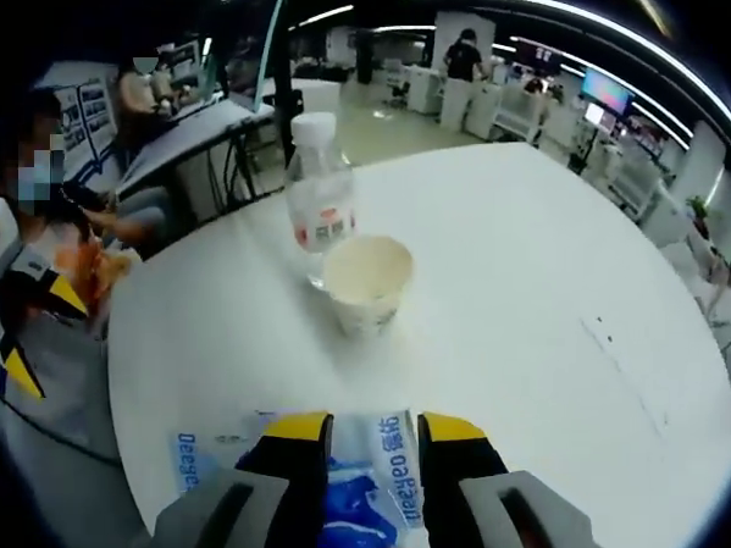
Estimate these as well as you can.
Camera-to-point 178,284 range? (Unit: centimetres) Roughly 28.8 centimeters.
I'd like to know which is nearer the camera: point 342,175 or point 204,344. It's point 342,175.
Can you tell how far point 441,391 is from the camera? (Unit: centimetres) Point 441,391 sits about 20.7 centimeters away.
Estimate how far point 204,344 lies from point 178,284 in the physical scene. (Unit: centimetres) It comes to 11.7 centimeters.
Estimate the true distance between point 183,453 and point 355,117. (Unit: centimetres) Estimated: 372.7 centimeters.
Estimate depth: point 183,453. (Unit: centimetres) Close to 13.7 centimeters.
